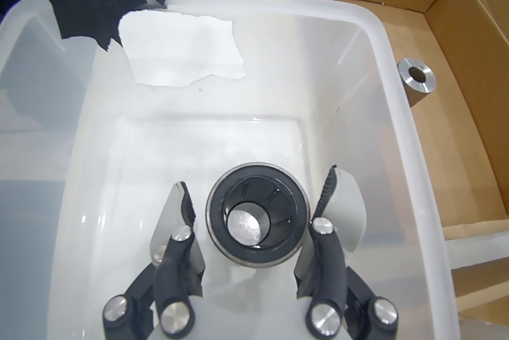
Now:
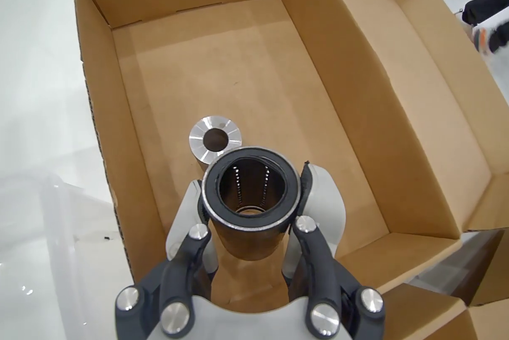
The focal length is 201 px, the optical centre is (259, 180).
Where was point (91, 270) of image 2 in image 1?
[258, 160]
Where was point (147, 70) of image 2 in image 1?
hidden
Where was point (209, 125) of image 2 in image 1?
[411, 65]
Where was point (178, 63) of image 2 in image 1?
hidden
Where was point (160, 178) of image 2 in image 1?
hidden
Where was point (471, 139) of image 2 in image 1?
out of view
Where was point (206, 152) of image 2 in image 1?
[411, 81]
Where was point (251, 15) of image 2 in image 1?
[404, 19]
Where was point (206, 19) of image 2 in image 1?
[371, 10]
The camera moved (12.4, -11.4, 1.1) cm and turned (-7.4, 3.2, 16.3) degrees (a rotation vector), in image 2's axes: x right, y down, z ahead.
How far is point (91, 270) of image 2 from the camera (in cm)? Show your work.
In image 1: (258, 160)
Lens distortion: too large to triangulate
Depth ≈ 16.4 cm
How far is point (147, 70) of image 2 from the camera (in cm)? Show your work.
In image 1: hidden, so can't triangulate
Depth ≈ 19.9 cm
